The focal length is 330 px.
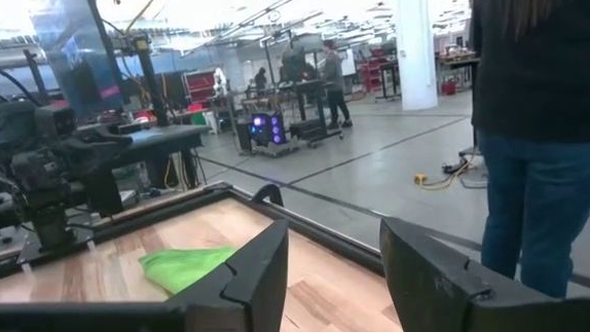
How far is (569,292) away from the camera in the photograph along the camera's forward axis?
1392 mm

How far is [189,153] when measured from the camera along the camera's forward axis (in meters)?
1.400

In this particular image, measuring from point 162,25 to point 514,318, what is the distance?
5.604 m

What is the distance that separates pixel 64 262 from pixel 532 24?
125.5cm

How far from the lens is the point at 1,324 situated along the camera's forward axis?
0.036 metres

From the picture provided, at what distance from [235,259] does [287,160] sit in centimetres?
431.1

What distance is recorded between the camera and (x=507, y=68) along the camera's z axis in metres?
0.986

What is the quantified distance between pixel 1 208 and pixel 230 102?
4.358 metres

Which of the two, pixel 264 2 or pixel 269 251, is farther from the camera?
pixel 264 2

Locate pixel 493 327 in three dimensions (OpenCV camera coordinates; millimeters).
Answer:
(31, 25, 51)

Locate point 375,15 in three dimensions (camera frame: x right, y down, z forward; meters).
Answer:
(1.389, -2.580, 5.733)

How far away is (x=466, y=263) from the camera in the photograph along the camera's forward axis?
0.071m

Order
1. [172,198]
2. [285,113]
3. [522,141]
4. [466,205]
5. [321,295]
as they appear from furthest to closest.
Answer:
[285,113], [466,205], [522,141], [172,198], [321,295]

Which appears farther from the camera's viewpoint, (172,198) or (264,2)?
(264,2)

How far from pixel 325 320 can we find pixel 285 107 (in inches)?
182.30

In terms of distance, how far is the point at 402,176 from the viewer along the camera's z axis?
10.259 ft

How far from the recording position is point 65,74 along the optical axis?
1.119 m

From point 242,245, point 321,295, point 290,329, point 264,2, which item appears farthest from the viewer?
point 264,2

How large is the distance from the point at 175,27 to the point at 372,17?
3.231 meters

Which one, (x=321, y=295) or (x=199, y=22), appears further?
(x=199, y=22)

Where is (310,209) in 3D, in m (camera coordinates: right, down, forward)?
(0.133, 0.359, 2.761)

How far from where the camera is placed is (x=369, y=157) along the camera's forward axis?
384.5 centimetres

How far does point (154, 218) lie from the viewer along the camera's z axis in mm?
754
